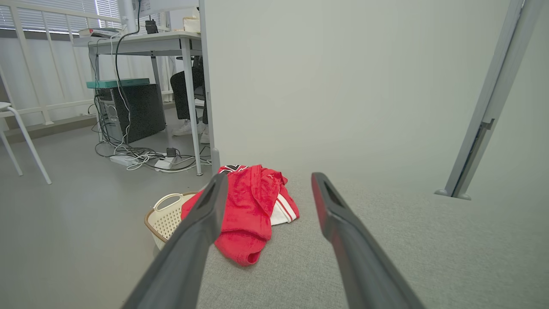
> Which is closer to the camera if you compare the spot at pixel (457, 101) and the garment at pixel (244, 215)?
The garment at pixel (244, 215)
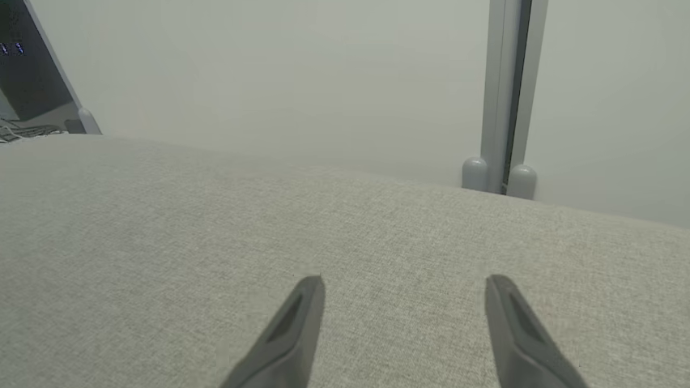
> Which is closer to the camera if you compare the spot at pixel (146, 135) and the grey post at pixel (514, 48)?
The grey post at pixel (514, 48)
